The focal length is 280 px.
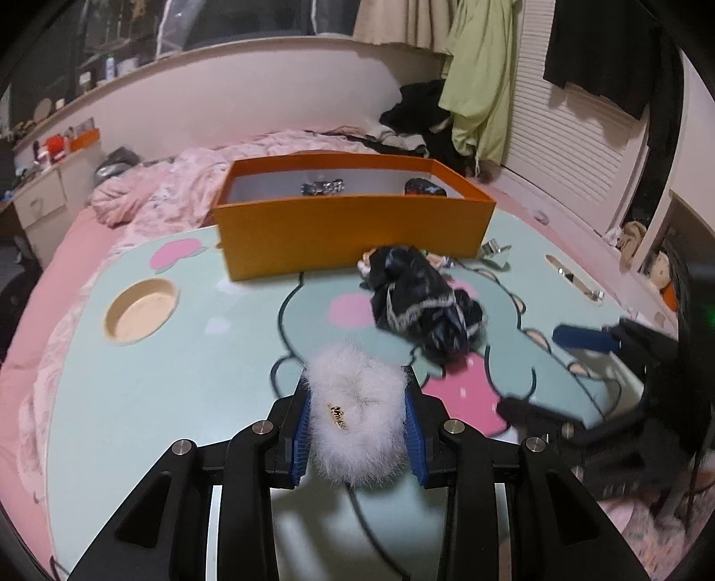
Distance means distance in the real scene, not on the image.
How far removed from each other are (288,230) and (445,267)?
5.58 inches

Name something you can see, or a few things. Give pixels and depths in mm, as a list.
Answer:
- tabletop [179,380]: 138 mm
- white furry scrunchie [358,416]: 92 mm
- orange box [353,219]: 194 mm

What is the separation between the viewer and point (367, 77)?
102.4 cm

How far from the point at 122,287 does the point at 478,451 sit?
29.0 centimetres

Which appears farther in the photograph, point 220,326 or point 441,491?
point 220,326

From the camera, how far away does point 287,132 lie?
1.003 metres

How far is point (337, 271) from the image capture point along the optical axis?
0.223 m

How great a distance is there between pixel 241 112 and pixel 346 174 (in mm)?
1154

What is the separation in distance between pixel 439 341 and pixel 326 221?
112mm

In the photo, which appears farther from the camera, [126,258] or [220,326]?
[126,258]

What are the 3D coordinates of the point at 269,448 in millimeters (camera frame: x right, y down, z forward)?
(-26, 42, 71)

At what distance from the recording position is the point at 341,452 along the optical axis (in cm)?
7.9

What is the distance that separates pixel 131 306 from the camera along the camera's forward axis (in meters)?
0.185

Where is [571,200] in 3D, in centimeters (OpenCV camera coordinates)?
(74.1, -36.4, 70.4)

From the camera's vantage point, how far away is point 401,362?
0.538ft

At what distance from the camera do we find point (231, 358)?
0.155m

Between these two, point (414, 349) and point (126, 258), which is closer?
point (414, 349)

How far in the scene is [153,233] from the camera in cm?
46.9
